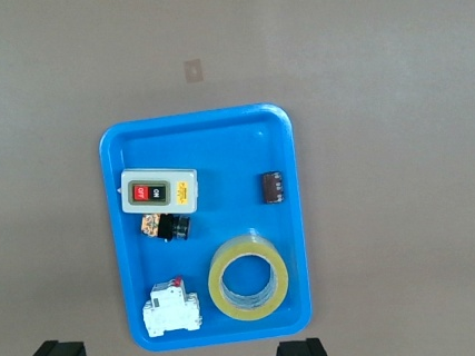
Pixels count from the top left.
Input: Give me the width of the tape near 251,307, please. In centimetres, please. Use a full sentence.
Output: A gripper closing on the tape near 251,307 needs an opening of about 10.8 centimetres.
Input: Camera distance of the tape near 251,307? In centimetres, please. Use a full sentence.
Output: The camera is separated from the tape near 251,307 by 60.7 centimetres.
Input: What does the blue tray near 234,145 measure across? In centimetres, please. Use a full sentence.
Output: Measured across, the blue tray near 234,145 comes to 26.1 centimetres.
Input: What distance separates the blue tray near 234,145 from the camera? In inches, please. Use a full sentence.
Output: Measured from the camera, the blue tray near 234,145 is 24.1 inches away.
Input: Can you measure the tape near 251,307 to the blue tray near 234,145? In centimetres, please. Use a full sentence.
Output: Between the tape near 251,307 and the blue tray near 234,145, the distance is 23.1 centimetres.
